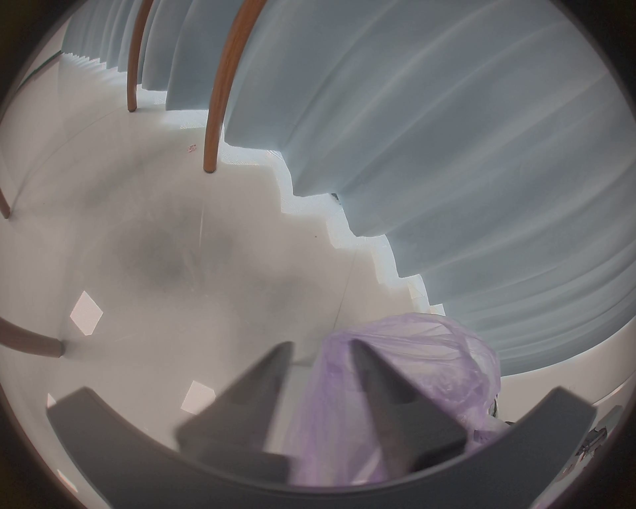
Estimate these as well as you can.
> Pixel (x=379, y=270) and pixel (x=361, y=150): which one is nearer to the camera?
It's pixel (x=361, y=150).
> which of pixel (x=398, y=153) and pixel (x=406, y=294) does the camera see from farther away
Pixel (x=406, y=294), by depth.
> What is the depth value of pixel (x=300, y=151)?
Its depth is about 13.5 in.
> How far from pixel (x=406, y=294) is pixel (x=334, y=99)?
Around 22.4 in, point to point.
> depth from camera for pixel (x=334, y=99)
The depth is 9.9 in.
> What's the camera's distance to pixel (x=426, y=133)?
I'd say 9.6 in.
